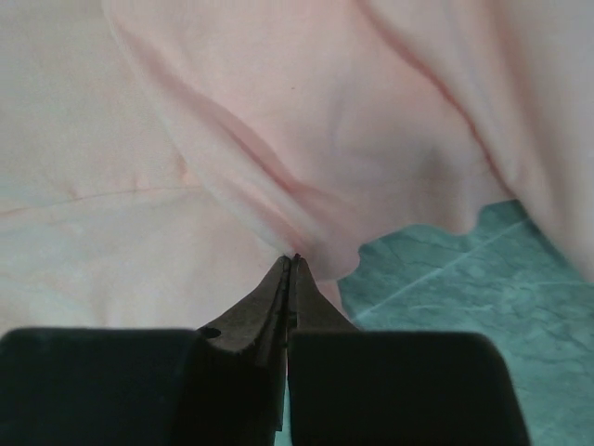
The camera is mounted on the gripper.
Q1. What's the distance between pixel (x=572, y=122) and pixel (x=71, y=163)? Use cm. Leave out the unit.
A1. 19.7

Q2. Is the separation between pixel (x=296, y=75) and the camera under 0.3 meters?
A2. Yes

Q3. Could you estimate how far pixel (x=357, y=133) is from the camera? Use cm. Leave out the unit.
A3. 15.0

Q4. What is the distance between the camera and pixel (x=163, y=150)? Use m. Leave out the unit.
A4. 0.156

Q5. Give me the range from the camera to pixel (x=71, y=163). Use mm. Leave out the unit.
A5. 156

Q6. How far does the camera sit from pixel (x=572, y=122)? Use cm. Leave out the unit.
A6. 12.7

